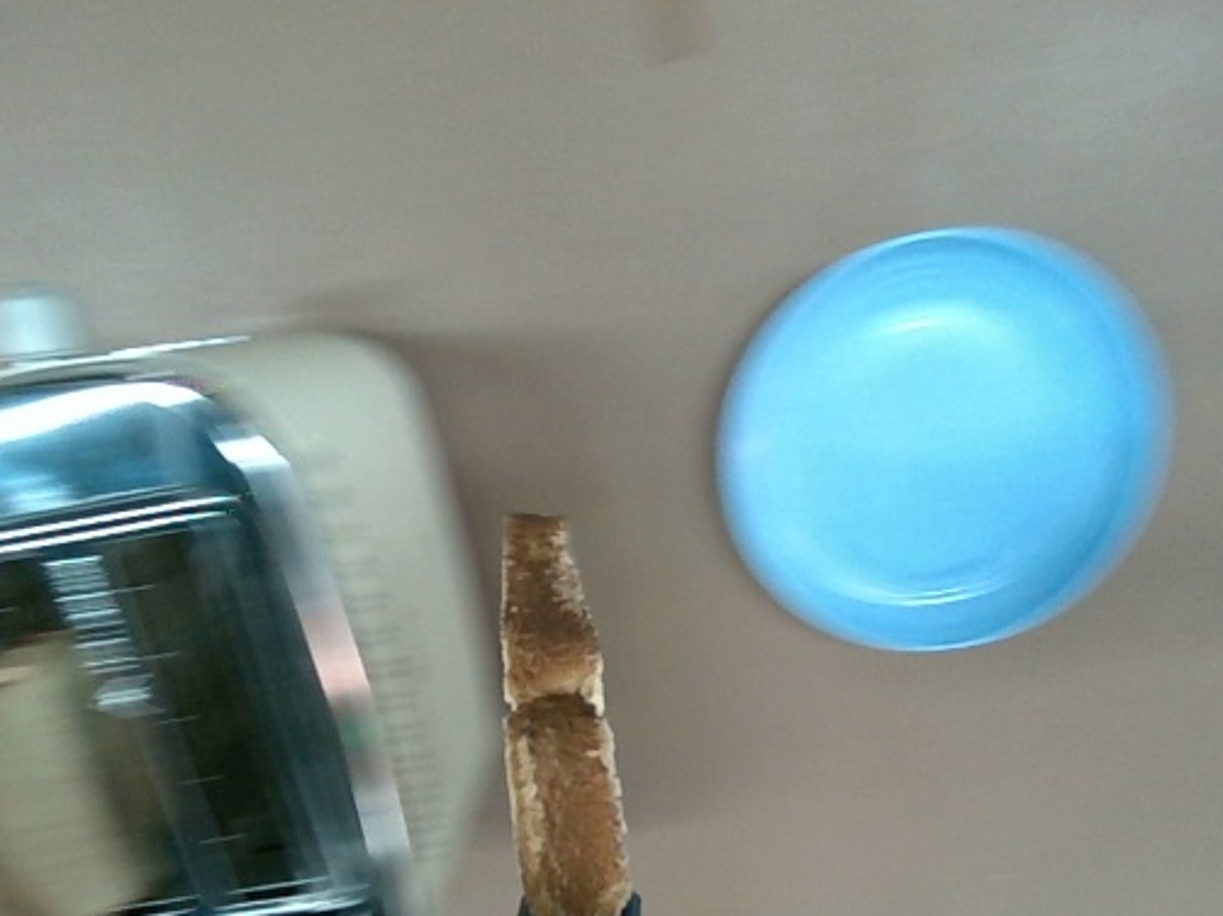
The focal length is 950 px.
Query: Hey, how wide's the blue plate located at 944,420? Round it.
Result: Around 22 centimetres, I'd say.
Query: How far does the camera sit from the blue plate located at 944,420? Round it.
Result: Roughly 45 centimetres.
